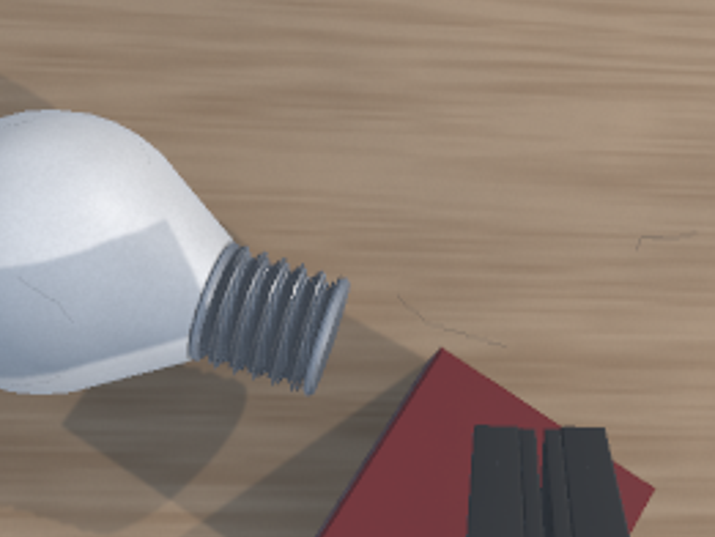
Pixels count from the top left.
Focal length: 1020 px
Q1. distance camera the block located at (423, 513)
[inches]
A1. 7.5 in

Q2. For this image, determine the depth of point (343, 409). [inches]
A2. 9.5 in

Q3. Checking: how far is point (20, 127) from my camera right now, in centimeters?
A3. 20.0 cm

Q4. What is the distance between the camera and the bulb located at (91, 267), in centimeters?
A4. 19.2 cm

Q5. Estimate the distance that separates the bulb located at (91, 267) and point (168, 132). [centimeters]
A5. 6.7 cm

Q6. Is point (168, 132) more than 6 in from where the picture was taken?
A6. Yes

